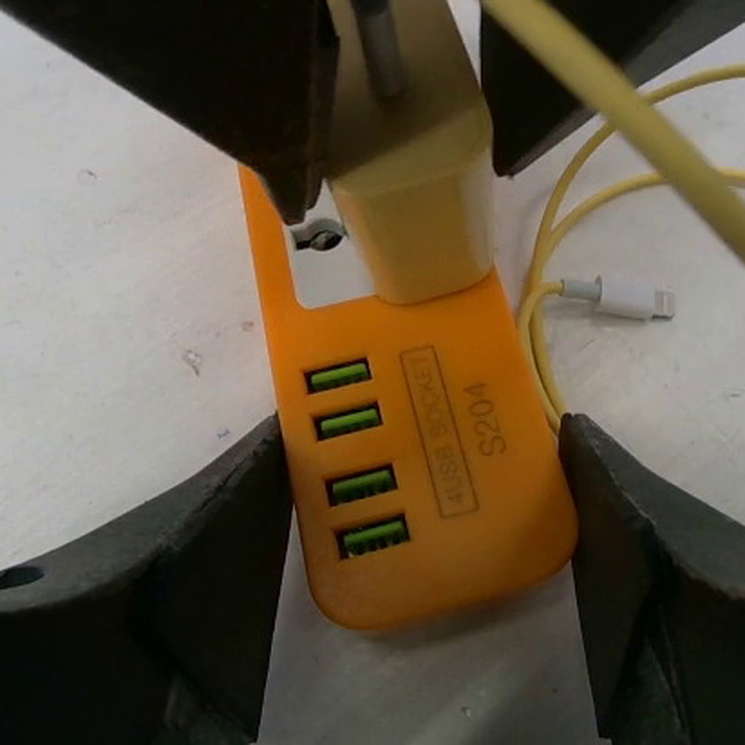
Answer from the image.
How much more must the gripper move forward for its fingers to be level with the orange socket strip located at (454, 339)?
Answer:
0.6 centimeters.
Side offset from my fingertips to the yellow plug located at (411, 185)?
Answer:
Looks like 0.1 centimeters to the left.
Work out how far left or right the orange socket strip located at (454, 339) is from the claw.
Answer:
Roughly 0.4 centimeters to the right.
